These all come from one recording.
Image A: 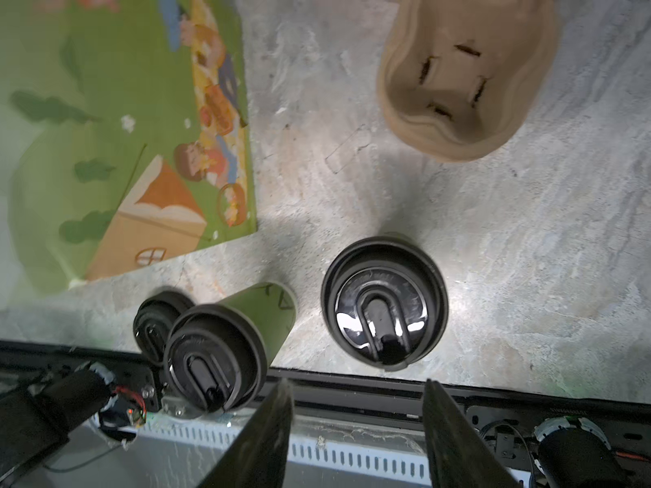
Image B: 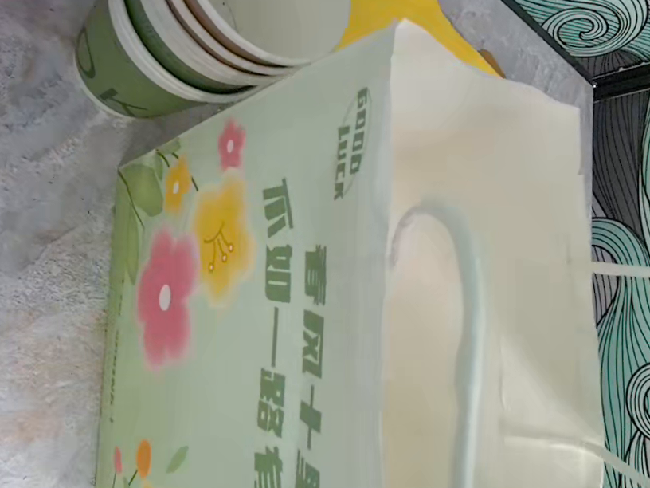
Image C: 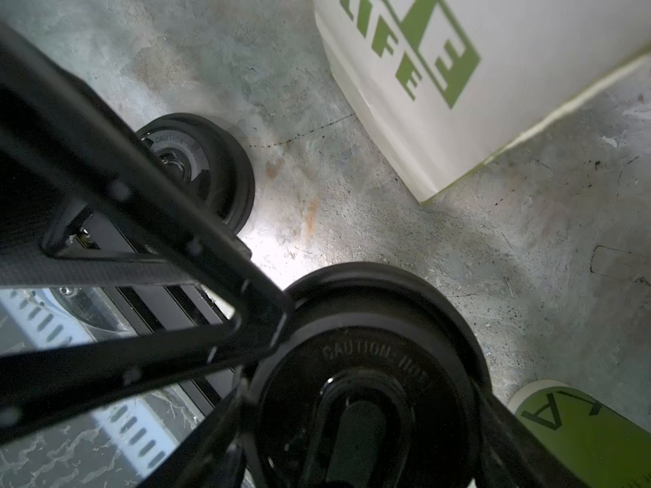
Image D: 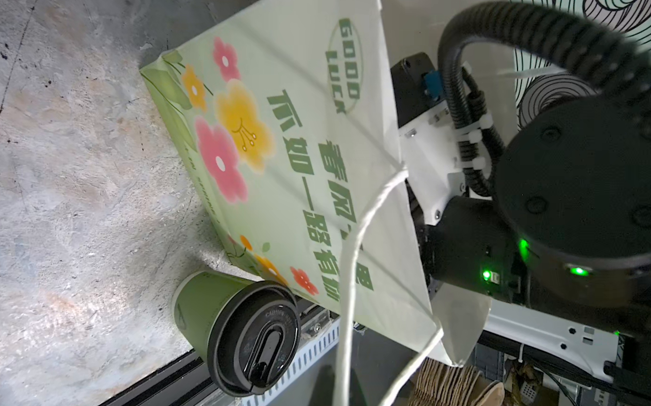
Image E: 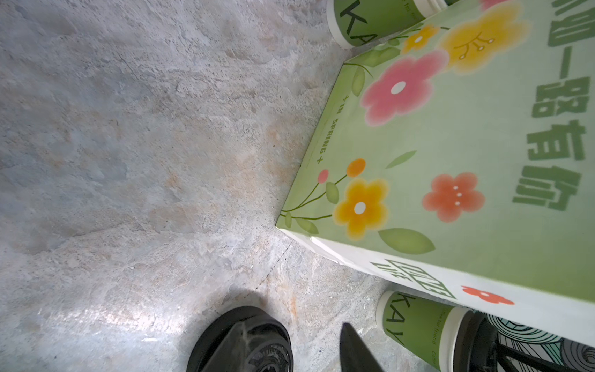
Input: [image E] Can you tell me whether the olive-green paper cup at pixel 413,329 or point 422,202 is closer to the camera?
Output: Point 422,202.
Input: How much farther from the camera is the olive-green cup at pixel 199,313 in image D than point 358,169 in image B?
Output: 119 mm.
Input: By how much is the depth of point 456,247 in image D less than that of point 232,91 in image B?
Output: 105 mm.
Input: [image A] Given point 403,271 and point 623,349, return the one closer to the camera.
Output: Point 403,271.
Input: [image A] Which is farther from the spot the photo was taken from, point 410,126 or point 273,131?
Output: Point 273,131.
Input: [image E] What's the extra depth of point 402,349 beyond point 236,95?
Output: 199 mm.
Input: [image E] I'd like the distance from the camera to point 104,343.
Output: 153 mm.
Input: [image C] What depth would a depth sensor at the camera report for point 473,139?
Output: 86 mm.
